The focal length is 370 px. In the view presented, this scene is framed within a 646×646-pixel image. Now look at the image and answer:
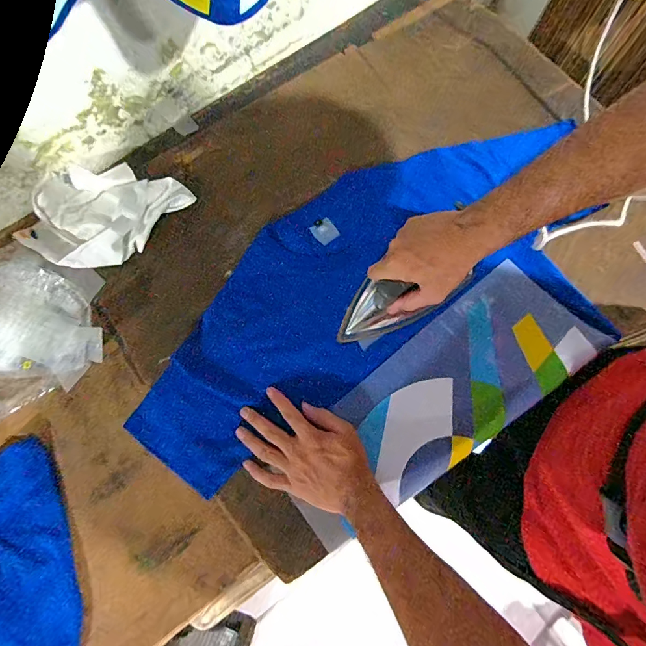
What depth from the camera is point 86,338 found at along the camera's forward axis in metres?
0.487

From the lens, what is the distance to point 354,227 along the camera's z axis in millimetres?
552

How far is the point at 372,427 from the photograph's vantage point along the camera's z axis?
476mm

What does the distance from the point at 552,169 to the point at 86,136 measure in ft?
1.928

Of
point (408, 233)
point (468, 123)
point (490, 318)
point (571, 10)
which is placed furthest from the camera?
point (571, 10)

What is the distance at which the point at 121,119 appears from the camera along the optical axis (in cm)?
53.5

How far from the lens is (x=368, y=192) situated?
1.815 ft

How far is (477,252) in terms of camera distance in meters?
0.379

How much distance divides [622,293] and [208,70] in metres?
0.687

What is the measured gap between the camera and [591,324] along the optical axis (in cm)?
50.6

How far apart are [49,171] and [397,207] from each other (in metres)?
0.508

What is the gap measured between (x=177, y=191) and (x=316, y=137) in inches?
9.22

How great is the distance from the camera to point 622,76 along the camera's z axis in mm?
657

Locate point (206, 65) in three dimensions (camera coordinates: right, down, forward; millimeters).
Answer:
(-174, -384, 547)

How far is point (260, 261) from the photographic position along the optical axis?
531mm

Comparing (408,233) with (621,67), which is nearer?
(408,233)

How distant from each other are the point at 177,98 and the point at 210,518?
1.996 feet

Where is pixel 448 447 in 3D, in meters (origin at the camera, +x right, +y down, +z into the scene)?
(0.161, 0.160, 0.477)

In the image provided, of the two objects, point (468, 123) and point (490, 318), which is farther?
point (468, 123)

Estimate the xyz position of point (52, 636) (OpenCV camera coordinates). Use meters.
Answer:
(-0.315, 0.365, 0.430)

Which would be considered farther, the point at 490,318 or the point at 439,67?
the point at 439,67

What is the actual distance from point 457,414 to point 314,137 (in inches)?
18.46

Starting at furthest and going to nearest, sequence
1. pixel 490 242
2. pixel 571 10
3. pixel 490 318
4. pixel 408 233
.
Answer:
1. pixel 571 10
2. pixel 490 318
3. pixel 408 233
4. pixel 490 242
